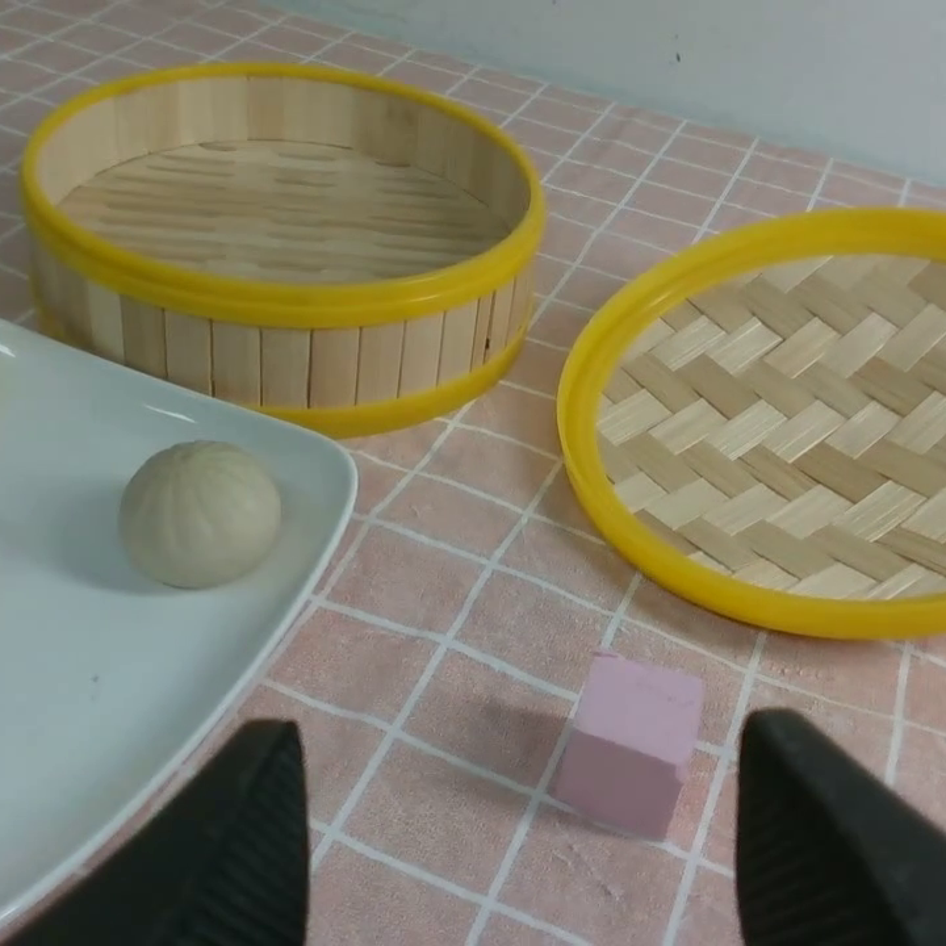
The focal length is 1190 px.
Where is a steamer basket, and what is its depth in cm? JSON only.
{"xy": [285, 212], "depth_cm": 56.8}
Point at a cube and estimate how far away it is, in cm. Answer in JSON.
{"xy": [636, 724], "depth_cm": 33.4}
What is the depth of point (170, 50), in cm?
77.5
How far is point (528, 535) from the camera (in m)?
0.44
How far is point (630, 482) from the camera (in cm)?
46.7
